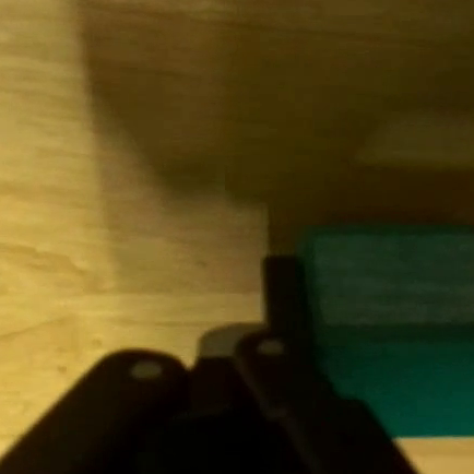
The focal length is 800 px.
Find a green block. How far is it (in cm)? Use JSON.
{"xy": [418, 330], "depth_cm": 13.2}
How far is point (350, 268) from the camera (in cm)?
14.3
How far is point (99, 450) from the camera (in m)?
0.099
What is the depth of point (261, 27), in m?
0.135
